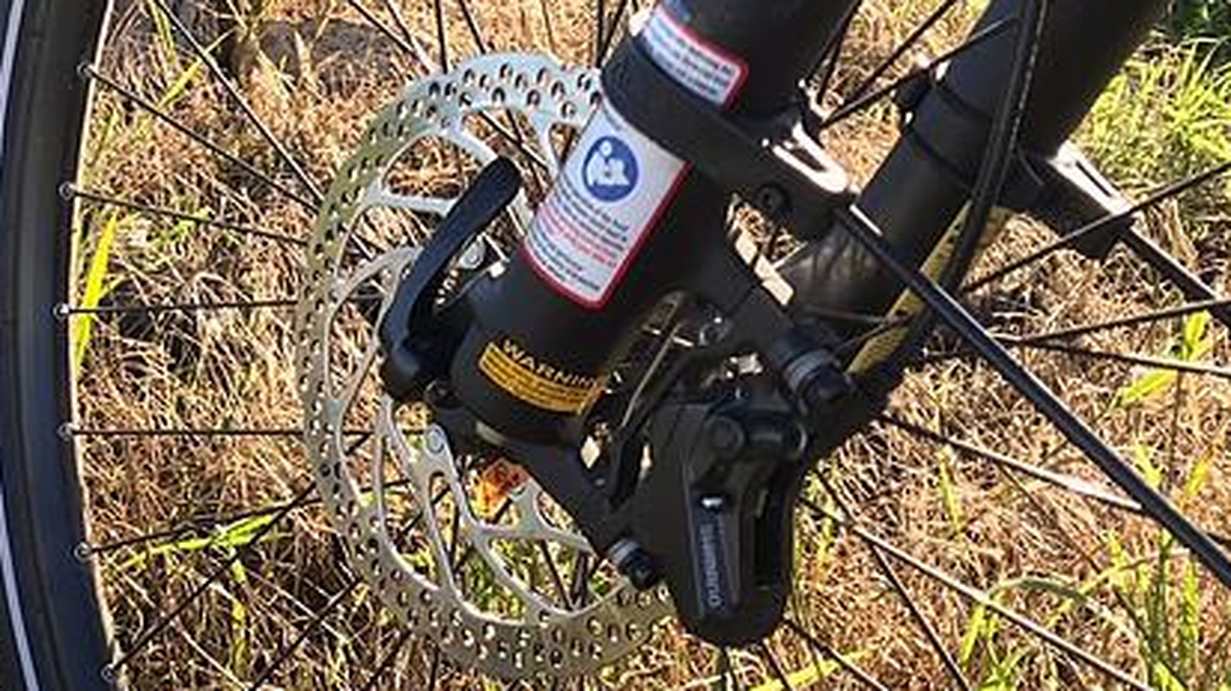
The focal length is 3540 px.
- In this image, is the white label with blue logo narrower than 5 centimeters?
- Yes.
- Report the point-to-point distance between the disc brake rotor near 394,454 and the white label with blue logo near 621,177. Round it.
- 16 centimeters.
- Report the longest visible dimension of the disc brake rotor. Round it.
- 18 centimeters.
